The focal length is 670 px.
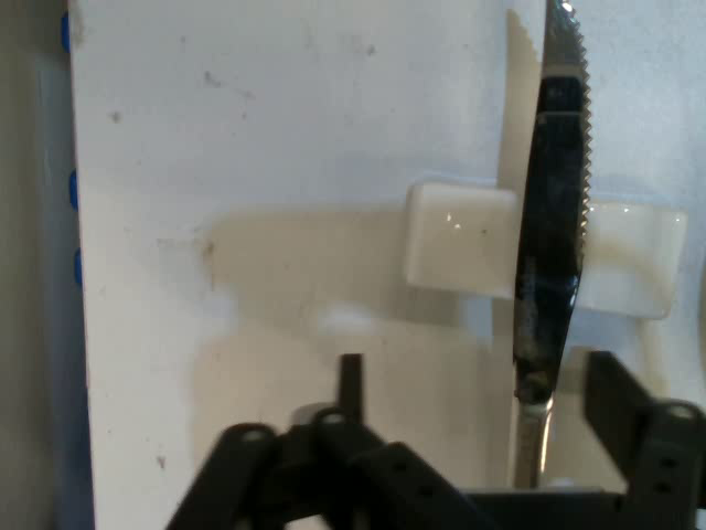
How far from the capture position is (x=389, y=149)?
207 mm

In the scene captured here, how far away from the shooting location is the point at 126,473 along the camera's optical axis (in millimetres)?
236

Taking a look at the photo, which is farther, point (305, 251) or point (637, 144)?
point (305, 251)

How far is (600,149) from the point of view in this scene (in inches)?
7.77

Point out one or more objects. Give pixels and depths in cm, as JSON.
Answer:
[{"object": "knife", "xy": [549, 253], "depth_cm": 18.5}]

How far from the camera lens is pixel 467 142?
0.203 meters

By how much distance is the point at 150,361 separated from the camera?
0.229 meters

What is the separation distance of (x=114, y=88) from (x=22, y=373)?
0.970ft

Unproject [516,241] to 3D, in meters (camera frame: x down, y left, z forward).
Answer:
(-0.007, -0.047, 0.191)

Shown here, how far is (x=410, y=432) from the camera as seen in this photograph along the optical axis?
0.220 metres

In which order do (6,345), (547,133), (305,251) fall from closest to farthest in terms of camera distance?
(547,133) < (305,251) < (6,345)

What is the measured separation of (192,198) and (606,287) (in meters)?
0.131

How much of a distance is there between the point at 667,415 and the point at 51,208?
0.427m

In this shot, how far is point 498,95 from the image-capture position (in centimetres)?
20.0

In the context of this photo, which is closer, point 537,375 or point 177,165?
point 537,375

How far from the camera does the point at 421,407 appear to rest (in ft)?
0.714

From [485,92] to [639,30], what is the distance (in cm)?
4.5

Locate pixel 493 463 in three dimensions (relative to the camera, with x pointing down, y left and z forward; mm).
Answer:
(64, -45, 217)
